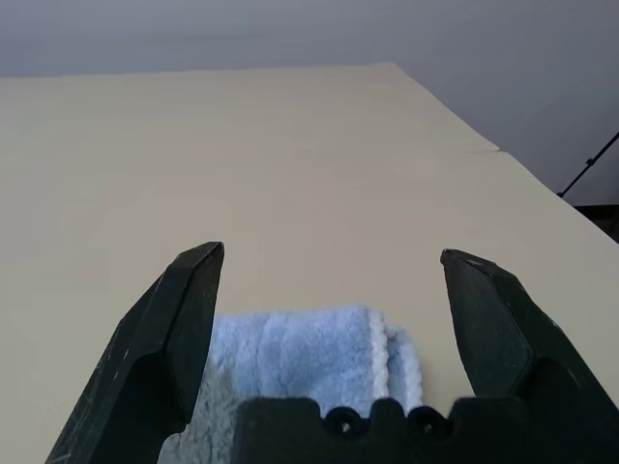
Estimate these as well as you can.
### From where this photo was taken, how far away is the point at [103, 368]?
6.9 cm

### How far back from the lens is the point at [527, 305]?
8.6 cm

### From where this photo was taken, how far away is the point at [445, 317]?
22.8 cm

